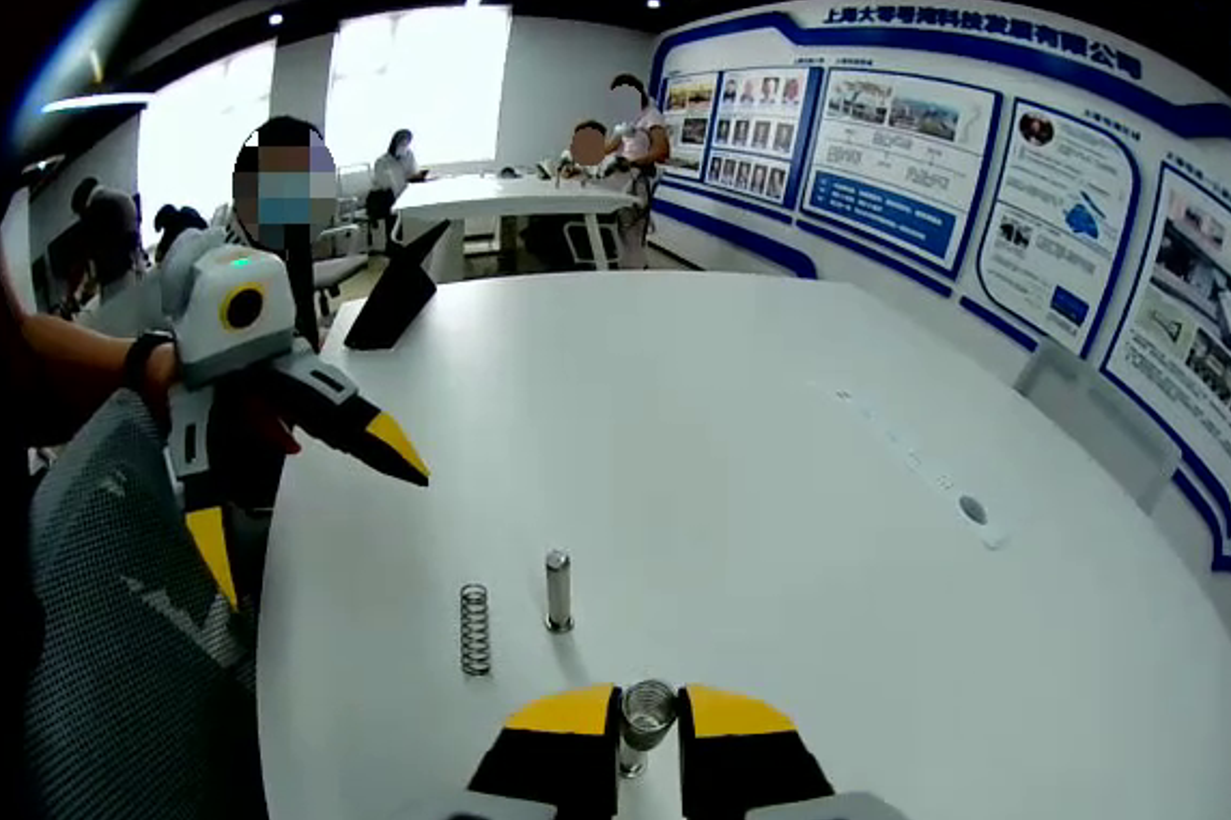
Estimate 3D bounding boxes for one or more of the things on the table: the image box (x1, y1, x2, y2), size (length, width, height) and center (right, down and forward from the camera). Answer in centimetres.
- silver metal pin: [544, 549, 575, 633]; [1.2, 0.8, 5.9]; [-3.0, 9.4, 21.6] cm

